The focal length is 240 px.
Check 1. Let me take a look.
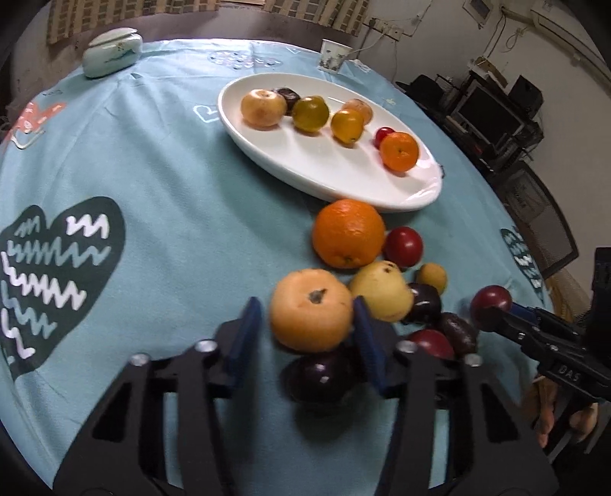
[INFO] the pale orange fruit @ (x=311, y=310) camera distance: 10.4 cm
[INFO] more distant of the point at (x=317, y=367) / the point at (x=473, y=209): the point at (x=473, y=209)
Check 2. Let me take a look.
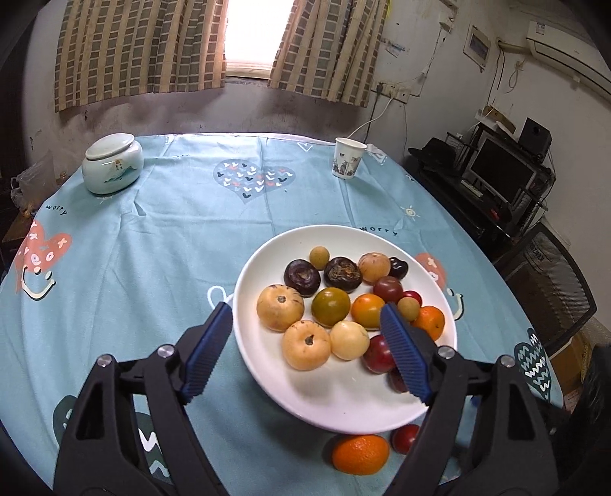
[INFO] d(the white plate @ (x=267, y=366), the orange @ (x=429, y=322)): 17.3 cm
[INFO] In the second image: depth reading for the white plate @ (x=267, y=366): 18.3 cm
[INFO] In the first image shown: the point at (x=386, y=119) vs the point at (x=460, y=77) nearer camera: the point at (x=386, y=119)
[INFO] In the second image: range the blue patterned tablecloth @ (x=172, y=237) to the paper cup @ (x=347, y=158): 38.2 cm
